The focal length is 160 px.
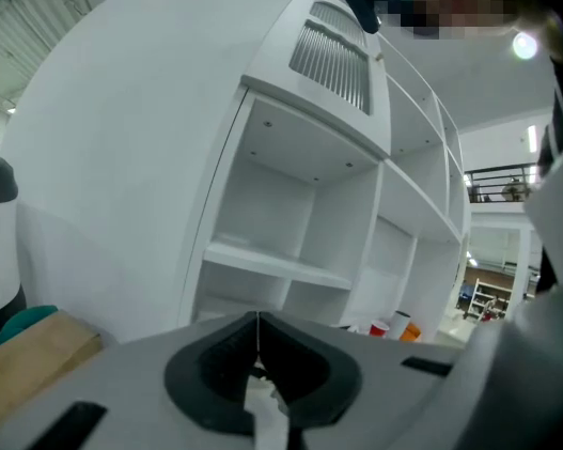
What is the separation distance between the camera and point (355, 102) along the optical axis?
10.27 inches

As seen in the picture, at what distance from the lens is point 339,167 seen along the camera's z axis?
34.7 centimetres

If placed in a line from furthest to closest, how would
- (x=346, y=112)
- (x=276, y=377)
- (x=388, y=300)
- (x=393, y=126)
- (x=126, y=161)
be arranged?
1. (x=388, y=300)
2. (x=393, y=126)
3. (x=126, y=161)
4. (x=346, y=112)
5. (x=276, y=377)

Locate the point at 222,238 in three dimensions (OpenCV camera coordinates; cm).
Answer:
(-14.9, 3.5, 39.1)

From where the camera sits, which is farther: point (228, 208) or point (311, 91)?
point (228, 208)

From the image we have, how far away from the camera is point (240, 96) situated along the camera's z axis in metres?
0.196

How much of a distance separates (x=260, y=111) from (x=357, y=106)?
7.32 inches

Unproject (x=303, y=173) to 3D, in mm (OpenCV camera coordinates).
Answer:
(63, -141, 436)

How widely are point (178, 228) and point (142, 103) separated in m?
0.402

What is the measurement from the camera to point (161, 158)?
0.344 m

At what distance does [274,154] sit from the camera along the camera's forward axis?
0.370m

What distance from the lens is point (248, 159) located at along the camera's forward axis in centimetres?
42.5

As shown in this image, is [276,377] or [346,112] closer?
[276,377]

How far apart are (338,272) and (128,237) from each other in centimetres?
52.9

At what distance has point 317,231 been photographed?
16.97 inches

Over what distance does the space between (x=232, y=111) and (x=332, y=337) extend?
0.263 metres

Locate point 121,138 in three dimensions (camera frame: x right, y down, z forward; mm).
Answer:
(-439, -257, 293)

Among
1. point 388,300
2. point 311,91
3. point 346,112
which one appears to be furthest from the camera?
point 388,300

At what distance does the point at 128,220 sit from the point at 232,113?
1.276 feet

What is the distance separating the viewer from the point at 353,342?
64 mm

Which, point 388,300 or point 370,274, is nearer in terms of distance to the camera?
point 370,274

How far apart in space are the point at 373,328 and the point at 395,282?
0.274 metres

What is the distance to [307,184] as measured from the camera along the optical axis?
495mm
